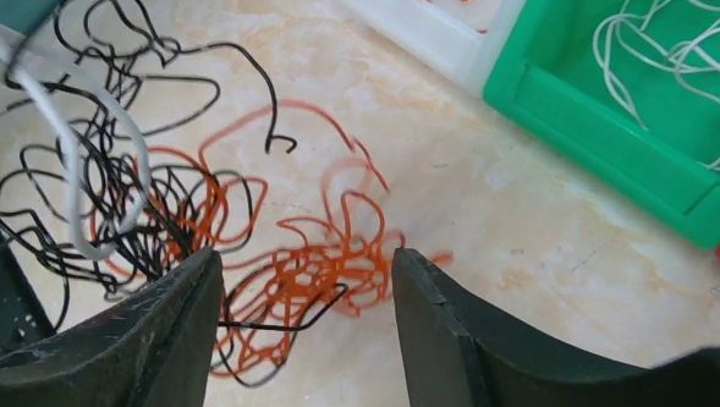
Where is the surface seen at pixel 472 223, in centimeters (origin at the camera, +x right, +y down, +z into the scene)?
(5.8, 1.0, 28.0)

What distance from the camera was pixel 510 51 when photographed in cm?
25.1

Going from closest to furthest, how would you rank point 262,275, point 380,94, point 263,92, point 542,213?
point 542,213
point 262,275
point 380,94
point 263,92

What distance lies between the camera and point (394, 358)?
26.4 cm

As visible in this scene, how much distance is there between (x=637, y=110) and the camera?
10.85 inches

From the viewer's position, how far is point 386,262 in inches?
11.12

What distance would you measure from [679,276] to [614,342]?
0.043 meters

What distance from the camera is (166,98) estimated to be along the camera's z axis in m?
0.359

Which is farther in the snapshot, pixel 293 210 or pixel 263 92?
pixel 263 92

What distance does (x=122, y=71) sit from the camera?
37.7cm

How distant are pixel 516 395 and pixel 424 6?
0.251 metres

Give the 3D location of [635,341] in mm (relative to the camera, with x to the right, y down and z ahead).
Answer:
(122, 61, 245)

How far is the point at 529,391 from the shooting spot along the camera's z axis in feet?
0.194

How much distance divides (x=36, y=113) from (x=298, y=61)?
21.3 centimetres

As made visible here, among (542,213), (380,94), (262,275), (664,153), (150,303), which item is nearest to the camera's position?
(150,303)

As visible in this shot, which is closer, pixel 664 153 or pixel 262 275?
pixel 664 153

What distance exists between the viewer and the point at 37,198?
353mm

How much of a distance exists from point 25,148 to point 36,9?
0.392 feet

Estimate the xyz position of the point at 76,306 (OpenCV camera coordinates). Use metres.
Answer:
(-0.175, 0.063, 0.316)

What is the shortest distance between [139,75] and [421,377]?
337 mm

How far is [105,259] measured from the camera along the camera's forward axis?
32.0cm

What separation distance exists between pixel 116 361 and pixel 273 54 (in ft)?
1.004
